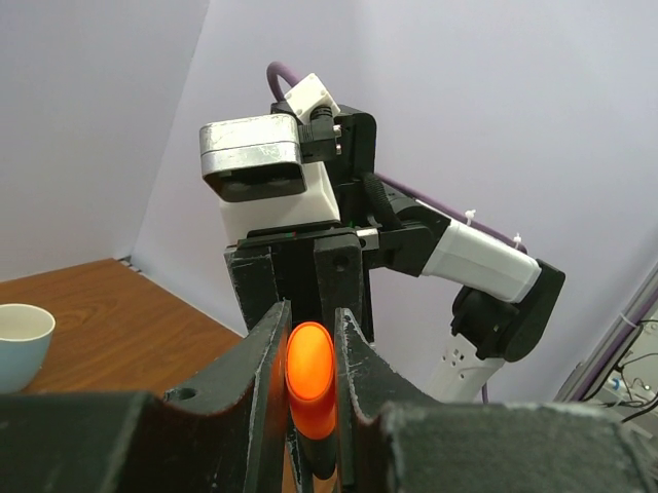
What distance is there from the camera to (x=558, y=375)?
0.785 metres

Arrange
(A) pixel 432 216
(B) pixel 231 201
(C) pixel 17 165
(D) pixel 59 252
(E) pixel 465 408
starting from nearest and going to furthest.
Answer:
1. (E) pixel 465 408
2. (B) pixel 231 201
3. (A) pixel 432 216
4. (C) pixel 17 165
5. (D) pixel 59 252

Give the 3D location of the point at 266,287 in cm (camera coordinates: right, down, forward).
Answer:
(-3.2, 1.7, 18.5)

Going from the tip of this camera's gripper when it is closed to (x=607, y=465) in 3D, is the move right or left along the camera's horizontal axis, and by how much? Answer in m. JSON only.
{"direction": "right", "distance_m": 0.030}

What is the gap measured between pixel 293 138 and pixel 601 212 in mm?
743

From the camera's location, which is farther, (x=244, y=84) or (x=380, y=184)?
(x=244, y=84)

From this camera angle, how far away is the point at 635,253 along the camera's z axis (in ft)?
2.321

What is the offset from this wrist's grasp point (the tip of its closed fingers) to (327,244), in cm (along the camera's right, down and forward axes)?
(0.4, -2.7, 3.6)

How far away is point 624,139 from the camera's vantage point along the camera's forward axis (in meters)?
0.682

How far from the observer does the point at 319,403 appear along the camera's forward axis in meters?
0.106

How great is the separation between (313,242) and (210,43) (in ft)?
2.832

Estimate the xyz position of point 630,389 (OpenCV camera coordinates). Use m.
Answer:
(0.600, 0.285, 0.806)

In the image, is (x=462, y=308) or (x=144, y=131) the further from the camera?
(x=144, y=131)

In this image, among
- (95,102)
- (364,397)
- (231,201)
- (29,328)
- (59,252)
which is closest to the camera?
(364,397)

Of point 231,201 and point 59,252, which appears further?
point 59,252

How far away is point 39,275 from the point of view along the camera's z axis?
29.49 inches

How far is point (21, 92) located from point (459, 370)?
753 mm

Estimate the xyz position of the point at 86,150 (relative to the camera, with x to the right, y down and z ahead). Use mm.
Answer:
(-481, -192, 767)

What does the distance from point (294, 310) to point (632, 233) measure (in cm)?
74.3

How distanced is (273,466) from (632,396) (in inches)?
37.31

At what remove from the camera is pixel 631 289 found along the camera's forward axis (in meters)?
0.720

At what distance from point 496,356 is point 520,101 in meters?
0.486

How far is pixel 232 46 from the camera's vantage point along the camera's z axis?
0.863 metres

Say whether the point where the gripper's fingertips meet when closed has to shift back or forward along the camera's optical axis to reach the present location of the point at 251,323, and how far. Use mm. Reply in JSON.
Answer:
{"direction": "forward", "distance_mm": 42}

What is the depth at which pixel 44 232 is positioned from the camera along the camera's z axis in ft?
2.562

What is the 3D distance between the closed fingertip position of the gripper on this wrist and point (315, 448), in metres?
0.059

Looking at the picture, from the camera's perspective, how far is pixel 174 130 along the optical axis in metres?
0.944
